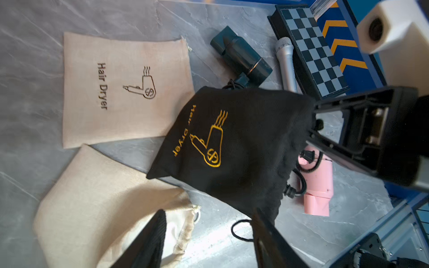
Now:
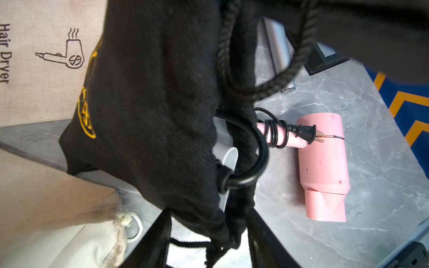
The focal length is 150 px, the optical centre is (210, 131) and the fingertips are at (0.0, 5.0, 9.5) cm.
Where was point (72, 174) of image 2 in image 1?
[155, 178]
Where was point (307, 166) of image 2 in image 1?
[307, 178]
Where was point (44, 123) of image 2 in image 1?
[132, 140]
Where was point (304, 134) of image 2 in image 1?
[306, 156]
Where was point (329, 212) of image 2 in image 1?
[319, 210]
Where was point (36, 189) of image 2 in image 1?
[133, 186]
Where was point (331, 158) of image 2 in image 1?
[323, 173]
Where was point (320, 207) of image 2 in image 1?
[313, 206]
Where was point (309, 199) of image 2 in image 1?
[307, 200]
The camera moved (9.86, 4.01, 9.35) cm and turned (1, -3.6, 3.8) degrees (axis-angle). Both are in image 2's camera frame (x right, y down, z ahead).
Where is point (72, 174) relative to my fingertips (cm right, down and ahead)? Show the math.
Same point in image 1: (155, 178)
Lens distortion: small
With the camera's turn undone = (155, 178) rotated by (-1, 3.6, -3.8) degrees = (168, 183)
Disparity in x = 168 − 72 = 96 px
Pixels from centre = 168 − 210 = -42 px
Depth = (focal length × move right − pixels from centre × move ahead) ÷ disparity = (150 × 9.86 − (-42) × 9.35) ÷ 96 = (1479 − (-392.7)) ÷ 96 = 1871.7 ÷ 96 = 19.5 cm
Right of the camera ≈ -17.8 cm
Down from the camera ≈ 5.2 cm
Offset = (right, down, depth) − fingertips = (-17.8, 5.2, 19.5) − (0.0, 5.0, 9.5) = (-17.8, 0.2, 10.0) cm
Would the fingertips close on that exact spot? no
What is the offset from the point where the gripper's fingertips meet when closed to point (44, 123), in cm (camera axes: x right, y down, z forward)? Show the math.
Same point in image 1: (132, 140)
Lens distortion: small
With the camera's turn undone = (132, 140) rotated by (-1, 3.6, -3.8) degrees = (144, 147)
Disparity in x = 144 − 44 = 100 px
Pixels from centre = 144 − 210 = -66 px
Depth = (focal length × move right − pixels from centre × move ahead) ÷ disparity = (150 × 9.86 − (-66) × 9.35) ÷ 100 = (1479 − (-617.1)) ÷ 100 = 2096.1 ÷ 100 = 21.0 cm
Right of the camera ≈ -23.1 cm
Down from the camera ≈ -1.0 cm
Offset = (right, down, depth) − fingertips = (-23.1, -1.0, 21.0) − (0.0, 5.0, 9.5) = (-23.1, -6.0, 11.5) cm
Would the fingertips close on that exact spot? no
